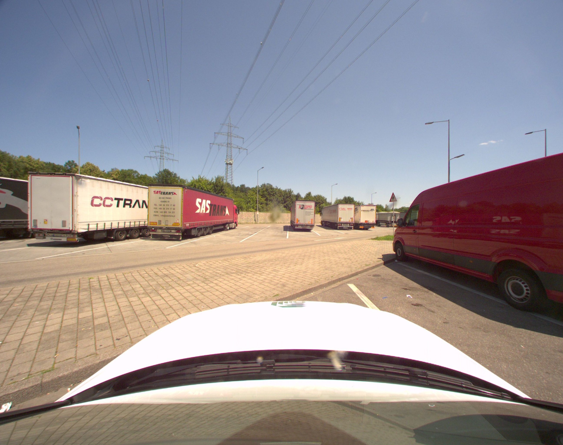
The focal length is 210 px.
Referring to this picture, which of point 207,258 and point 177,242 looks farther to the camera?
point 177,242

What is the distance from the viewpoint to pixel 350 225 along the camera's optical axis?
32.1m

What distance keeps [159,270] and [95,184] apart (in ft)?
35.5

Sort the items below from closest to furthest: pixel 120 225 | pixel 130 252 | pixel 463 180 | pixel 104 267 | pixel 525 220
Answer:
pixel 525 220 → pixel 463 180 → pixel 104 267 → pixel 130 252 → pixel 120 225

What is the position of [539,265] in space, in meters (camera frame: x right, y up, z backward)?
(3.96, -0.67, -3.28)

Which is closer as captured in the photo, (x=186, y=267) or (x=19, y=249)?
(x=186, y=267)

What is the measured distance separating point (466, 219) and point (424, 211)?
1756 millimetres

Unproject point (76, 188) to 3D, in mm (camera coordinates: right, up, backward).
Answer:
(-11379, 1747, -11484)

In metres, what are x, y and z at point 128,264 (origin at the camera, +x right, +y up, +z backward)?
(-5.53, -1.49, -7.41)

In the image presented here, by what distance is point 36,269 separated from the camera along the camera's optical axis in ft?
22.4

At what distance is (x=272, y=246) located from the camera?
12.6 metres

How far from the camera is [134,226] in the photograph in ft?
52.0

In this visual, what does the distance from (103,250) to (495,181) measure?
15574 millimetres

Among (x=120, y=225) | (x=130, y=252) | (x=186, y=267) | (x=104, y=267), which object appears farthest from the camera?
(x=120, y=225)

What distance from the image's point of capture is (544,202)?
10.7 ft

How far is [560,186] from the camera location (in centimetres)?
308

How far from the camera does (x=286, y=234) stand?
876 inches

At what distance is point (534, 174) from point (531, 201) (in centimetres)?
44

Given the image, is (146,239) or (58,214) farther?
(146,239)

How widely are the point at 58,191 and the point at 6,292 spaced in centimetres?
1043

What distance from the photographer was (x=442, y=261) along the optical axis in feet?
18.3

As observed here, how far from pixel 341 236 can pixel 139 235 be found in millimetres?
17679

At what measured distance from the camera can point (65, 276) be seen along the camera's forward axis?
5792mm
